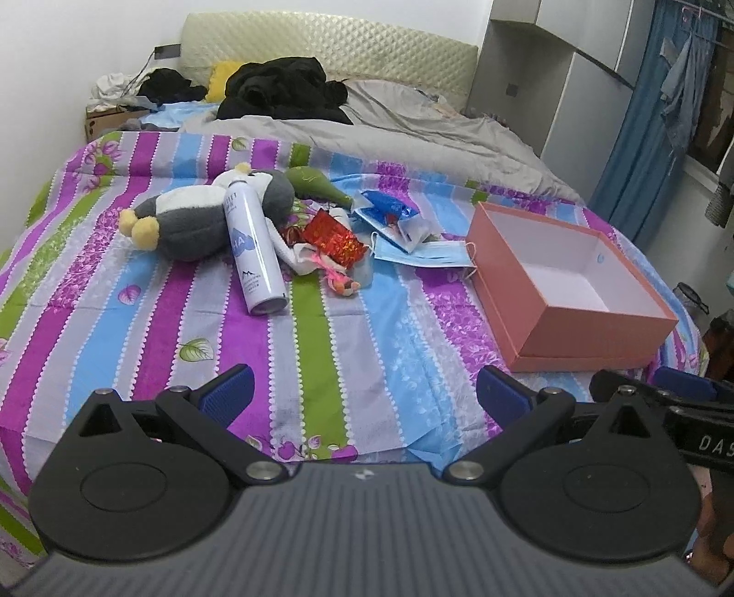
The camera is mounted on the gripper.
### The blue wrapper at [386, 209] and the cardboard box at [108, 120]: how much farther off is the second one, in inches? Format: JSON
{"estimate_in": 24.6}

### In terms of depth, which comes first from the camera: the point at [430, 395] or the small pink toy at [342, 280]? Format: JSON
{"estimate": "point at [430, 395]"}

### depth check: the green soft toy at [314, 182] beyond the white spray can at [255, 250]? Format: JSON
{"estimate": true}

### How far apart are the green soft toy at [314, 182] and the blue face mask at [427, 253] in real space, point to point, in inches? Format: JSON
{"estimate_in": 12.2}

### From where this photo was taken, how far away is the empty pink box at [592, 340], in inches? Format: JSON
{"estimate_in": 16.6}

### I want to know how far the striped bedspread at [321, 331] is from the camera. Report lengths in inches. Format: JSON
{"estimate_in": 18.2}

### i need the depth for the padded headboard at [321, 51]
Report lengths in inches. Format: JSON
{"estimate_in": 66.1}

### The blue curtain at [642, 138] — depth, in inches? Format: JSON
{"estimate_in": 68.6}

